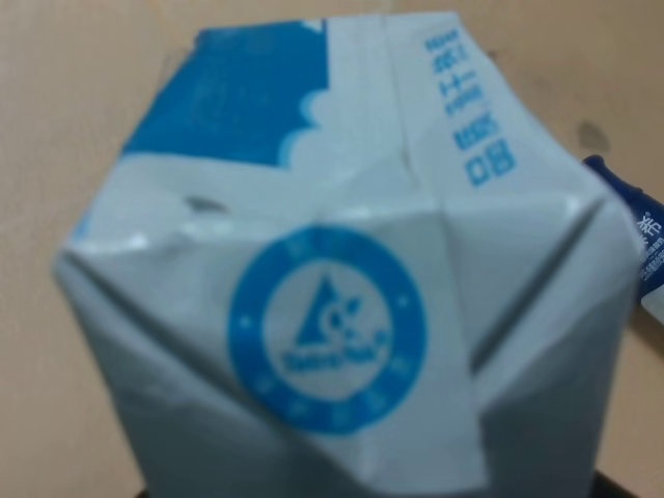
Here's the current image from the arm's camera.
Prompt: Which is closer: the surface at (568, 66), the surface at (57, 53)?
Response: the surface at (57, 53)

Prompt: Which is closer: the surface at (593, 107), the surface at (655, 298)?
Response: the surface at (655, 298)

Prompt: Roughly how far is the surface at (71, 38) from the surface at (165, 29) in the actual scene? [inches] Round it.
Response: 2 inches

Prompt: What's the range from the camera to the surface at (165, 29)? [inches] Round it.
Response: 12 inches

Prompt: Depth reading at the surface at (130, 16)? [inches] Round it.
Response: 13 inches

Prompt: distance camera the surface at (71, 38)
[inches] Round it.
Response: 12 inches

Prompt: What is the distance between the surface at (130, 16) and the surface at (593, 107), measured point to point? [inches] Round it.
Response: 10 inches

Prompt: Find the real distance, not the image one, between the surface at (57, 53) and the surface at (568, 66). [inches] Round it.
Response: 11 inches

